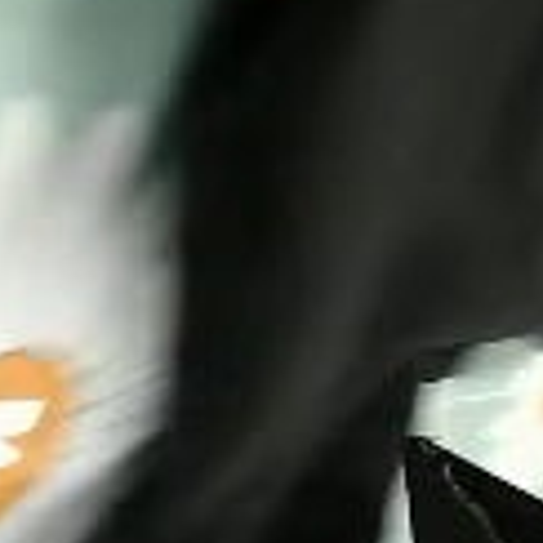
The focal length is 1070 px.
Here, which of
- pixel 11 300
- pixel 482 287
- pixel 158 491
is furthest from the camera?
pixel 482 287

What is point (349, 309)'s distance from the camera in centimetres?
25.9

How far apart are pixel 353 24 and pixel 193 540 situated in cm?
12.4

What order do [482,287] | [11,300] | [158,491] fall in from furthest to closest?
[482,287] → [158,491] → [11,300]

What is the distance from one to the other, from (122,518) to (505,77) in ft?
0.459

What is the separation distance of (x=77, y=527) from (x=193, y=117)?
0.284 feet

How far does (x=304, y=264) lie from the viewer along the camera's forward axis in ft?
0.766

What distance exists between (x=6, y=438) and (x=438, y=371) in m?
0.171

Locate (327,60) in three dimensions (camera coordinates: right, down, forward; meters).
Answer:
(0.011, -0.040, 0.207)

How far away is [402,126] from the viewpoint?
9.44 inches

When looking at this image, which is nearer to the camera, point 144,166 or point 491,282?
point 144,166

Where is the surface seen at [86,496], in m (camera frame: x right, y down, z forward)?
(-0.037, 0.045, 0.210)

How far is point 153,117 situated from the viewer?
178mm

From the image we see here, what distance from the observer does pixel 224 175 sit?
0.653ft

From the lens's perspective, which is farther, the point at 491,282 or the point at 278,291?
the point at 491,282

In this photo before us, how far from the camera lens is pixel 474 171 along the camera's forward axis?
27.8cm

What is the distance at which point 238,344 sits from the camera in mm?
228

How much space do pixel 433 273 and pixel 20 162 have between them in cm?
15.2

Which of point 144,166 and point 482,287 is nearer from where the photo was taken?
point 144,166

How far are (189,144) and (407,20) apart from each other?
0.062 metres

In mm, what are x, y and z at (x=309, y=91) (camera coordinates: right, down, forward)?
(7, -35, 207)

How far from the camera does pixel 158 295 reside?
0.655ft

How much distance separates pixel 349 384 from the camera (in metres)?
0.279
